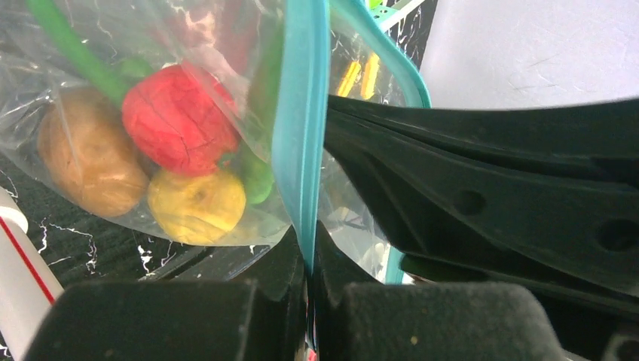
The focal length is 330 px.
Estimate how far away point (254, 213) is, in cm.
26.1
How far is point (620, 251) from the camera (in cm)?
6.6
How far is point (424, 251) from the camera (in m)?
0.128
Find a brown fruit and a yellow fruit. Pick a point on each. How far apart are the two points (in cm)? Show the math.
Brown fruit: pixel (87, 150), depth: about 21.2 cm
Yellow fruit: pixel (196, 203), depth: about 23.1 cm
Gap across the image: about 7.4 cm
Depth gap = 23.1 - 21.2 = 1.9 cm
Straight-line distance = sqrt(gap across the image^2 + depth gap^2) = sqrt(7.4^2 + 1.9^2) = 7.6 cm
